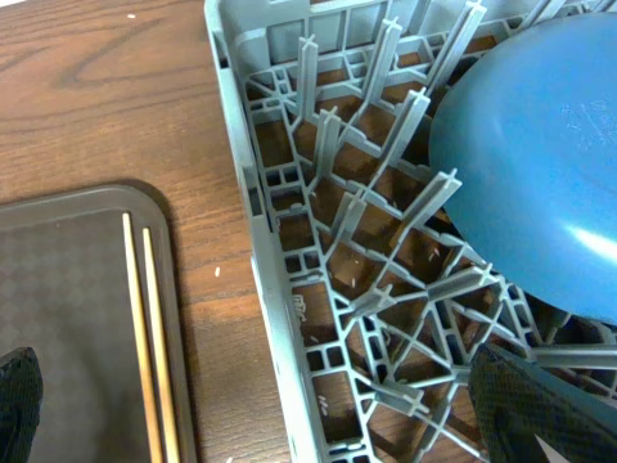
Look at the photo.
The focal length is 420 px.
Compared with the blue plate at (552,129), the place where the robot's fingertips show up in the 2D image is lower.
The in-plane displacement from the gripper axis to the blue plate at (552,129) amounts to 6.1 inches to the right and 1.1 inches up.
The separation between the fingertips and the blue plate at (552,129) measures 8.6 inches.
